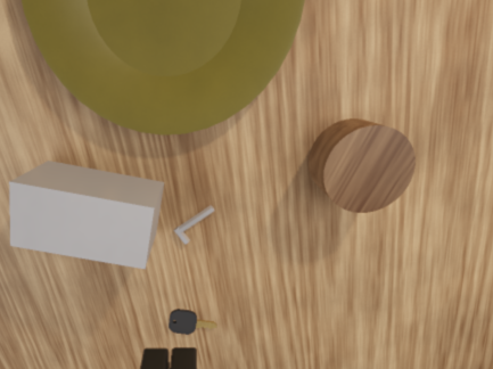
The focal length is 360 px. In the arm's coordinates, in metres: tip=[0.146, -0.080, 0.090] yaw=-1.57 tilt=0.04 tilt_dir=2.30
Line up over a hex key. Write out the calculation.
Hex key: at (191, 223)
Where the gripper would land: (190, 197)
Gap right in the image ~ 0.000 m
Gap up in the image ~ -0.020 m
Image right, in the arm's axes = (cos(yaw), sin(yaw)) = (cos(-1.57), sin(-1.57)) = (0.001, -1.000)
Image up, in the arm's axes = (-sin(yaw), cos(yaw)) = (1.000, 0.001)
Move = gap right * image right + gap up * image up = 0.000 * (0.001, -1.000) + (-0.020) * (1.000, 0.001) = (-0.020, 0.000) m
Goal = tip + move = (0.146, -0.080) + (-0.020, 0.000) = (0.126, -0.080) m
Distance to move = sqrt((-0.020)**2 + 0.000**2) = 0.02000 m
Lined up already (within 0.02 m)? 0.02000 >= 0.02, so no
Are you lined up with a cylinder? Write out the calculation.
Cylinder: at (362, 164)
Where the gripper would land: (190, 197)
Gap right in the image ~ 0.116 m
Gap up in the image ~ 0.035 m
Image right, in the arm's axes = (cos(yaw), sin(yaw)) = (cos(-1.57), sin(-1.57)) = (0.001, -1.000)
Image up, in the arm's axes = (-sin(yaw), cos(yaw)) = (1.000, 0.001)
Move = gap right * image right + gap up * image up = 0.116 * (0.001, -1.000) + 0.035 * (1.000, 0.001) = (0.035, -0.116) m
Goal = tip + move = (0.146, -0.080) + (0.035, -0.116) = (0.181, -0.196) m
Distance to move = sqrt(0.035**2 + (-0.116)**2) = 0.121 m
Lined up (within 0.02 m)? 0.121 >= 0.02, so no
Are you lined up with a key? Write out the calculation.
Key: at (187, 321)
Where the gripper would land: (190, 197)
Gap right in the image ~ -0.006 m
Gap up in the image ~ -0.120 m
Image right, in the arm's axes = (cos(yaw), sin(yaw)) = (cos(-1.57), sin(-1.57)) = (0.001, -1.000)
Image up, in the arm's axes = (-sin(yaw), cos(yaw)) = (1.000, 0.001)
Move = gap right * image right + gap up * image up = -0.006 * (0.001, -1.000) + (-0.120) * (1.000, 0.001) = (-0.120, 0.006) m
Goal = tip + move = (0.146, -0.080) + (-0.120, 0.006) = (0.026, -0.074) m
Distance to move = sqrt((-0.120)**2 + 0.006**2) = 0.120 m
Lined up (within 0.02 m)? 0.120 >= 0.02, so no
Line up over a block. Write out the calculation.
Block: at (85, 213)
Where the gripper would land: (190, 197)
Gap right in the image ~ -0.066 m
Gap up in the image ~ 0.010 m, ignoring height (the point only appears below the landing spot because of the viewpoint)
Image right, in the arm's axes = (cos(yaw), sin(yaw)) = (cos(-1.57), sin(-1.57)) = (0.001, -1.000)
Image up, in the arm's axes = (-sin(yaw), cos(yaw)) = (1.000, 0.001)
Move = gap right * image right + gap up * image up = -0.066 * (0.001, -1.000) + 0.010 * (1.000, 0.001) = (0.010, 0.066) m
Goal = tip + move = (0.146, -0.080) + (0.010, 0.066) = (0.156, -0.014) m
Distance to move = sqrt(0.010**2 + 0.066**2) = 0.067 m
Lined up already (within 0.02 m)? 0.067 >= 0.02, so no
